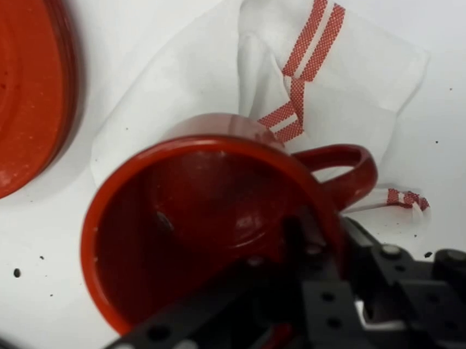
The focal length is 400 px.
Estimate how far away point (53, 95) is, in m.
0.283
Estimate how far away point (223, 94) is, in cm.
26.2
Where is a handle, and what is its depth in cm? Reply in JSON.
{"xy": [349, 185], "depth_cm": 16.4}
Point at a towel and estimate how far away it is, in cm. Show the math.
Location: (279, 60)
Edge pixels: (126, 91), (425, 69)
Size in pixels = sqrt((425 - 126)**2 + (91 - 69)**2) = 300 px
Real size ~ 21.1 cm
Distance = focal length * real size / size in pixels = 400 * 21.1 / 300 = 28.1 cm
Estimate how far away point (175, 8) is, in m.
0.277
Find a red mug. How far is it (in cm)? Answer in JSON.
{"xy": [192, 204], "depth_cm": 21.8}
